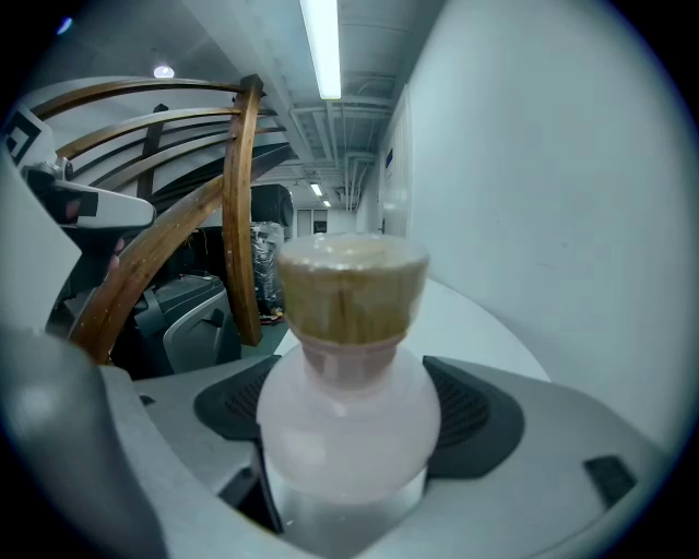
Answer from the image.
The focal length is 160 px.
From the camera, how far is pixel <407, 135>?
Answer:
0.9 m
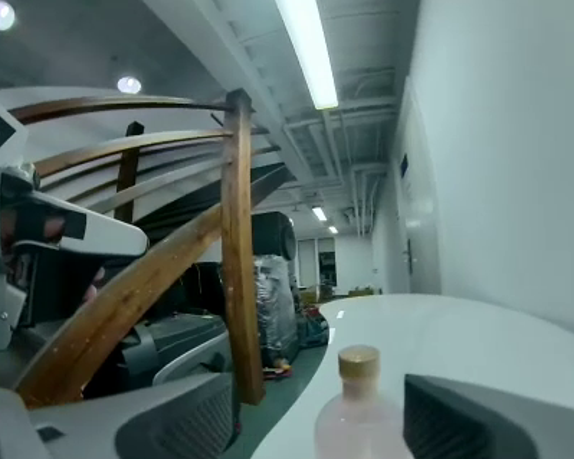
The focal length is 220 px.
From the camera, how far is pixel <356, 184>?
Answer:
3.2 m
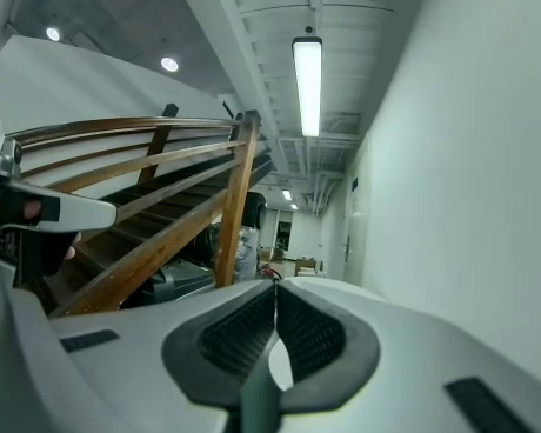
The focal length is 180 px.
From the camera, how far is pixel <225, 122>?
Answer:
1.2 m
